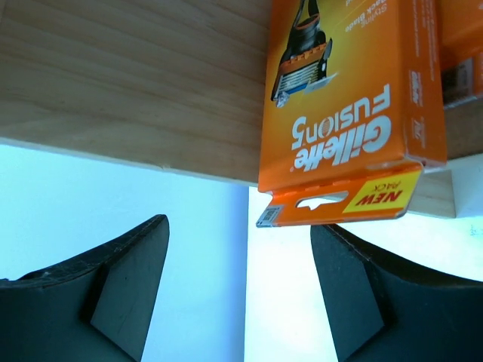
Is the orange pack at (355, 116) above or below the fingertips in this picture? above
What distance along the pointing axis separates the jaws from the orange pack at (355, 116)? about 0.9 in
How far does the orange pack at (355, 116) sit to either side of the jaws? 2.1 in to the right
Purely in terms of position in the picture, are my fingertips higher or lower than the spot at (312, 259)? higher
